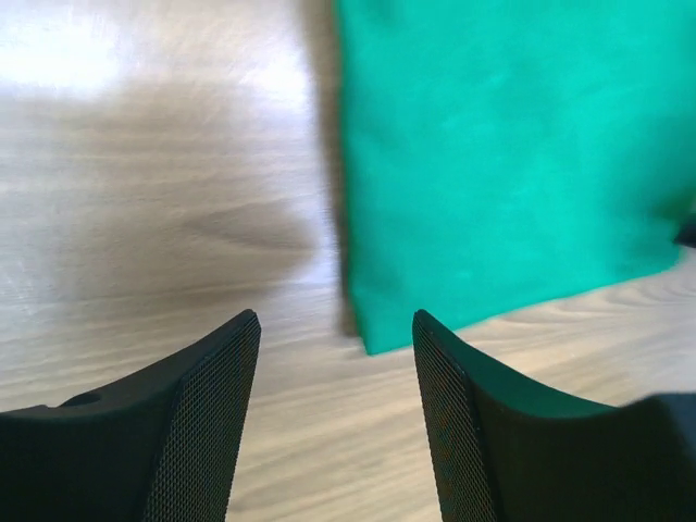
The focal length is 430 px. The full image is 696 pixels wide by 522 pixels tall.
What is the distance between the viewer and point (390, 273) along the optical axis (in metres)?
0.198

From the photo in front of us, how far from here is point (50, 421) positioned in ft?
0.152

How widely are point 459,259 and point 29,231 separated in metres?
0.177

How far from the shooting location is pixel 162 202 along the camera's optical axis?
150 millimetres

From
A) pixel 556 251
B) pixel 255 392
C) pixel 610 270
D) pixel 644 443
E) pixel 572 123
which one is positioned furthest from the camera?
pixel 610 270

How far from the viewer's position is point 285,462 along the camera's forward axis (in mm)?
210

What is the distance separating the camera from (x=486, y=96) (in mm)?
194

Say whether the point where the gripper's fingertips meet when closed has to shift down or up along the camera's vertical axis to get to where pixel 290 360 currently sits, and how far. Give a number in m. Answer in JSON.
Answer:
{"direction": "down", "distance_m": 0.026}

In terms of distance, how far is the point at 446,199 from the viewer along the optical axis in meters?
0.200

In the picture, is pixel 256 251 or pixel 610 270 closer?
pixel 256 251

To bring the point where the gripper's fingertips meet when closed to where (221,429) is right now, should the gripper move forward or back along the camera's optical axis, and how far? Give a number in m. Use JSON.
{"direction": "back", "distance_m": 0.045}

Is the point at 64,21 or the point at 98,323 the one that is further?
the point at 98,323

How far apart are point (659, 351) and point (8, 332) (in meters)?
0.425

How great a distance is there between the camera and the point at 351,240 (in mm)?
187

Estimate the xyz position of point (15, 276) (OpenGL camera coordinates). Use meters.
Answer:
(-0.109, -0.003, -0.137)

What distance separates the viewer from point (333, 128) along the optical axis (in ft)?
0.554

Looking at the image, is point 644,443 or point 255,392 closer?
point 644,443

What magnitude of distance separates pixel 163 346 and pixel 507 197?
0.573 feet

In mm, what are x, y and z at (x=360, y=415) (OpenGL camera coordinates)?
(5, -78, -223)

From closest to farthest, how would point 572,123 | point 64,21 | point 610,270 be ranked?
point 64,21 < point 572,123 < point 610,270

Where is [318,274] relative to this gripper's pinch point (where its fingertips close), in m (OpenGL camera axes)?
(-0.009, 0.013, -0.036)

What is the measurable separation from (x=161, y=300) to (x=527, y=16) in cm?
19.9

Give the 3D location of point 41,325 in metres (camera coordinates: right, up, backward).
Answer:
(-0.106, -0.020, -0.144)

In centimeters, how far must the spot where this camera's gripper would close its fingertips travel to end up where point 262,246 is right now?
4.4

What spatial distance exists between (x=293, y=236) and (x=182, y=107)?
0.204 feet

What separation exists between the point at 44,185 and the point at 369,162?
0.375ft

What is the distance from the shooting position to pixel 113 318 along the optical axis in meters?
0.154
